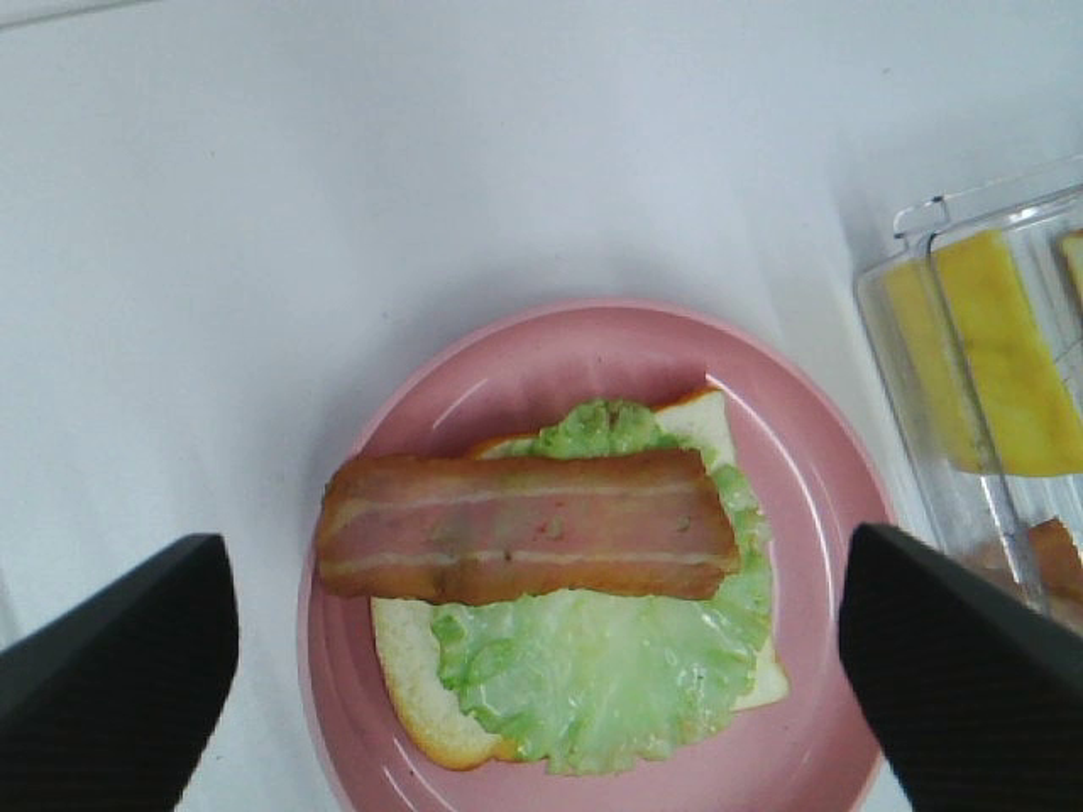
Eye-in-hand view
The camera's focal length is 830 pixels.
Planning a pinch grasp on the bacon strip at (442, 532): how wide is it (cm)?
about 4.3 cm
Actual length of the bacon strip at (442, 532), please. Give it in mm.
about 133 mm
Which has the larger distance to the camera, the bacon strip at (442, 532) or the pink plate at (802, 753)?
the pink plate
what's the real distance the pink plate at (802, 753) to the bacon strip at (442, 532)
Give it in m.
about 0.159 m
